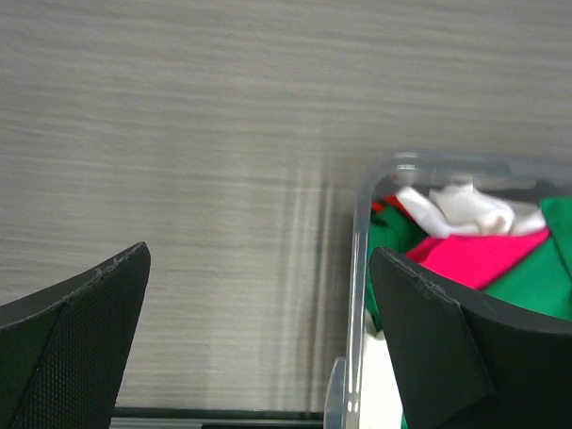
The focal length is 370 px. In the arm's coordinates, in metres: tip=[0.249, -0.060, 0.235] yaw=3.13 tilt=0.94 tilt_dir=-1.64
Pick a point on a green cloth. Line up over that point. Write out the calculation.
Green cloth: pixel (393, 230)
Going straight down, the gripper lands at: (248, 235)
Error right in the picture: about 0.123 m
Error up in the picture: about 0.006 m
Picture right, in the arm's axes = (cos(yaw), sin(yaw)) = (cos(3.13), sin(3.13)) = (-1.000, 0.012)
Picture up, in the arm's axes = (-sin(yaw), cos(yaw)) = (-0.012, -1.000)
Move = error right * picture right + error up * picture up = 0.123 * (-1.000, 0.012) + 0.006 * (-0.012, -1.000) = (-0.123, -0.005) m
Goal = tip + move = (0.249, -0.060) + (-0.123, -0.005) = (0.126, -0.065) m
Length of the move = sqrt((-0.123)^2 + (-0.005)^2) = 0.123 m
Already lined up (within 0.02 m)? 0.123 >= 0.02, so no
